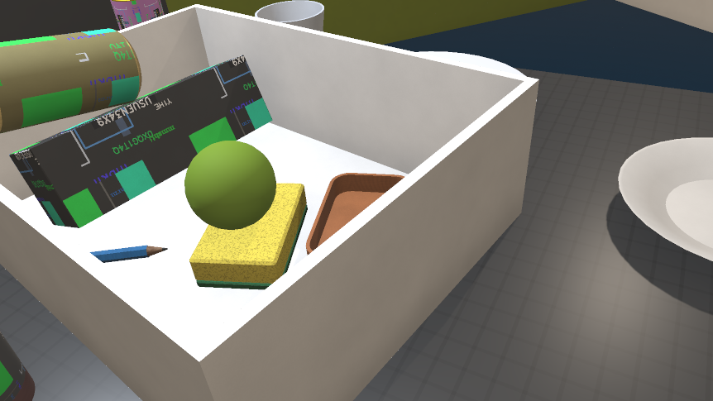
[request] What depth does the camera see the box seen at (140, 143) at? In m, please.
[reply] 0.467 m
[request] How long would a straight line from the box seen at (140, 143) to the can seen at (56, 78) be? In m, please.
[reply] 0.080 m
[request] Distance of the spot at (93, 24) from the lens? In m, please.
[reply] 0.832 m
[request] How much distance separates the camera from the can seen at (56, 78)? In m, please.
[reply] 0.420 m
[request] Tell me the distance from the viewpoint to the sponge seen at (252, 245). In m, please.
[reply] 0.400 m
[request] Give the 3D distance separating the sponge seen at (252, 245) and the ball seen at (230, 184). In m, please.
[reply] 0.052 m
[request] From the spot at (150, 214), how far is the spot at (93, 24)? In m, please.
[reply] 0.495 m
